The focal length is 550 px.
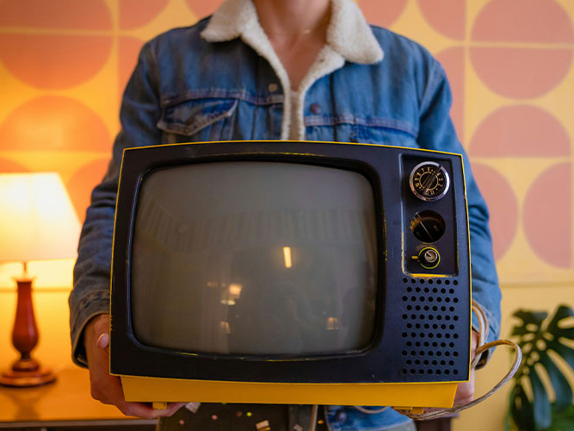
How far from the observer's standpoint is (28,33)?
5.26 feet

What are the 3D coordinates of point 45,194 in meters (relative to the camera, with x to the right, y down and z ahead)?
(-0.63, -0.05, 1.42)

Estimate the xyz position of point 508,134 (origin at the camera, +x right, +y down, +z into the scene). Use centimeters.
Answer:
(71, -26, 175)

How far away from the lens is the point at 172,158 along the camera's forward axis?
56 cm

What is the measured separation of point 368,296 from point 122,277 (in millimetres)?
249

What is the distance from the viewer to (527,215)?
1766 mm

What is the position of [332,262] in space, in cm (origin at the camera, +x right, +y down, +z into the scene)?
(5, 5, 55)

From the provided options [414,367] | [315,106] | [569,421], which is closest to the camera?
[414,367]

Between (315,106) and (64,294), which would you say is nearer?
(315,106)

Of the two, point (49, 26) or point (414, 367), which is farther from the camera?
point (49, 26)

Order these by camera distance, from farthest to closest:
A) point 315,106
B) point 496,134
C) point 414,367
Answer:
point 496,134 → point 315,106 → point 414,367

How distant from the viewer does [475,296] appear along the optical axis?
0.68m

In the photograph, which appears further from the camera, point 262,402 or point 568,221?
point 568,221

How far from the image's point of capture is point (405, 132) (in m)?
0.78

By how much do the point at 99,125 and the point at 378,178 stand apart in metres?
1.29

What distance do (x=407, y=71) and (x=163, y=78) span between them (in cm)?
36

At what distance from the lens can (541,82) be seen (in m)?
1.76

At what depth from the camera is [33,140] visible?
5.32 ft

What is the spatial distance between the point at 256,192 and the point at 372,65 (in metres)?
0.36

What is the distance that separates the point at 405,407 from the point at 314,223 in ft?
0.70

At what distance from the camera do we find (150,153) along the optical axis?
0.56 metres

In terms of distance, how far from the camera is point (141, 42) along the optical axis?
5.38 ft

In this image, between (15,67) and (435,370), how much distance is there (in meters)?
1.54
